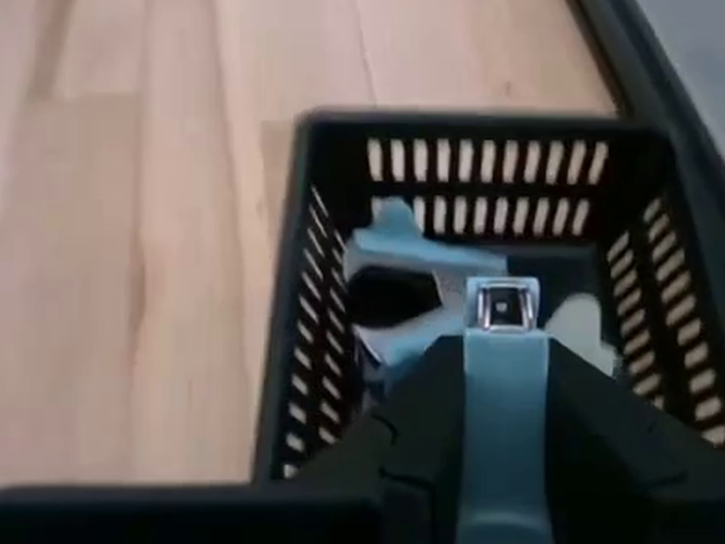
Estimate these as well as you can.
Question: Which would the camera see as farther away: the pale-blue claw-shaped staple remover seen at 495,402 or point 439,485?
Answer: The pale-blue claw-shaped staple remover seen at 495,402

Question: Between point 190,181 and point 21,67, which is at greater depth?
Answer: Point 21,67

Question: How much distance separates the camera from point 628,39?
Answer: Roughly 24.2 centimetres

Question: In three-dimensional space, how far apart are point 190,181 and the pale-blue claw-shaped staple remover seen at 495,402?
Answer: Roughly 18.0 centimetres

